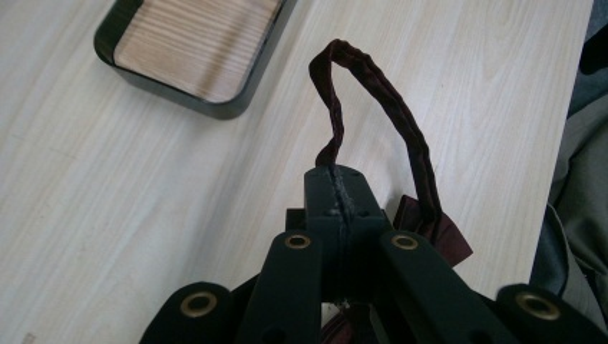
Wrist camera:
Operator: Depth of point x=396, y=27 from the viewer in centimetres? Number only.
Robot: 24.3
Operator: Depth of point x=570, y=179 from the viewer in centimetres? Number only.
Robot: 29.9
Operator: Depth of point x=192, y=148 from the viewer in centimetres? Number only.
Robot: 21.1
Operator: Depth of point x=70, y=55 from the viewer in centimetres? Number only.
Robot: 21.5
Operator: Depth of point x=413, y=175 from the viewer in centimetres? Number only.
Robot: 21.8
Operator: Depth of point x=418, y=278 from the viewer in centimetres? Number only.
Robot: 6.2
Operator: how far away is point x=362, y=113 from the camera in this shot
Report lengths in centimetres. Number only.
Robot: 22.7
